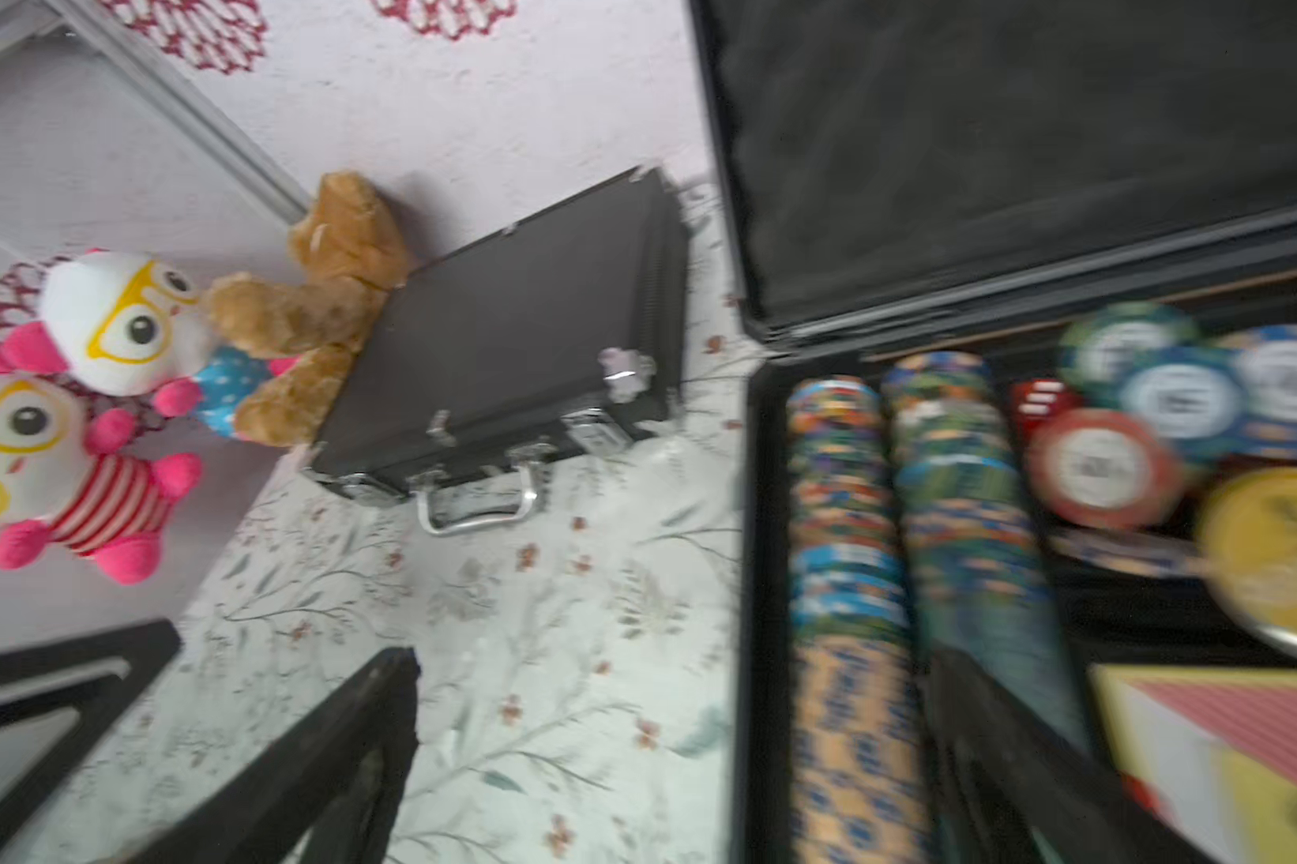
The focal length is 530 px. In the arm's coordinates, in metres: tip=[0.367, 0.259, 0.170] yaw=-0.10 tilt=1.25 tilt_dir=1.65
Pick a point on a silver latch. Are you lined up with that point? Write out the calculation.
Silver latch: at (592, 424)
Where the gripper would land if it went straight down: (838, 775)
Offset right in the image ≈ -0.112 m
Offset up in the image ≈ 0.169 m
Image right, in the arm's axes = (cos(yaw), sin(yaw)) = (cos(-0.10), sin(-0.10)) = (0.995, -0.100)
Image up, in the arm's axes = (-sin(yaw), cos(yaw)) = (0.100, 0.995)
Move = offset right * image right + offset up * image up = -0.112 * (0.995, -0.100) + 0.169 * (0.100, 0.995) = (-0.095, 0.179) m
New position = tip + move = (0.367, 0.259) + (-0.095, 0.179) = (0.272, 0.438) m
Length of the move = sqrt((-0.095)^2 + 0.179^2) = 0.203 m
Lined up (within 0.02 m)? 0.203 >= 0.02, so no
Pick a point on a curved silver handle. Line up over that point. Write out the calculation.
Curved silver handle: at (528, 467)
Where the gripper would land if it went straight down: (838, 775)
Offset right in the image ≈ -0.176 m
Offset up in the image ≈ 0.170 m
Image right, in the arm's axes = (cos(yaw), sin(yaw)) = (cos(-0.10), sin(-0.10)) = (0.995, -0.100)
Image up, in the arm's axes = (-sin(yaw), cos(yaw)) = (0.100, 0.995)
Move = offset right * image right + offset up * image up = -0.176 * (0.995, -0.100) + 0.170 * (0.100, 0.995) = (-0.158, 0.187) m
New position = tip + move = (0.367, 0.259) + (-0.158, 0.187) = (0.209, 0.446) m
Length of the move = sqrt((-0.158)^2 + 0.187^2) = 0.245 m
Lined up before moving (within 0.02 m)? 0.245 >= 0.02, so no
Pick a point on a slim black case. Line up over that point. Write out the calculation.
Slim black case: at (486, 378)
Where the gripper would land if it went straight down: (838, 775)
Offset right in the image ≈ -0.187 m
Offset up in the image ≈ 0.213 m
Image right, in the arm's axes = (cos(yaw), sin(yaw)) = (cos(-0.10), sin(-0.10)) = (0.995, -0.100)
Image up, in the arm's axes = (-sin(yaw), cos(yaw)) = (0.100, 0.995)
Move = offset right * image right + offset up * image up = -0.187 * (0.995, -0.100) + 0.213 * (0.100, 0.995) = (-0.165, 0.231) m
New position = tip + move = (0.367, 0.259) + (-0.165, 0.231) = (0.202, 0.490) m
Length of the move = sqrt((-0.165)^2 + 0.231^2) = 0.284 m
Lined up before moving (within 0.02 m)? 0.284 >= 0.02, so no
